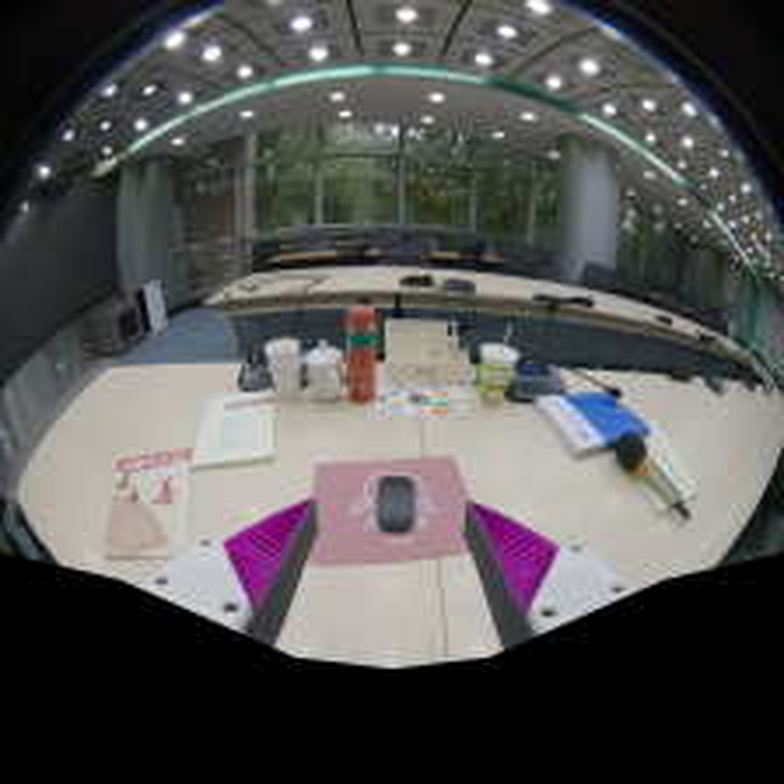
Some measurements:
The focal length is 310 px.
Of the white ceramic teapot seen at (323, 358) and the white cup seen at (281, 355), the white cup is taller.
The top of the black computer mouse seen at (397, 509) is 1.0in above the tabletop.
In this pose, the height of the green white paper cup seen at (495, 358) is 5.3in.
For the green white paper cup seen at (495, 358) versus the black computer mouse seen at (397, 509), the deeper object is the green white paper cup.
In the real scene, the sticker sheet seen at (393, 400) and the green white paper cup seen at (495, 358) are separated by 10.1in, point to point.
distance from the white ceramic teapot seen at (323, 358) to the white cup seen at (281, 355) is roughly 3.7in
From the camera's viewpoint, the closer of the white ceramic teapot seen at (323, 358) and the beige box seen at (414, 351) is the white ceramic teapot.
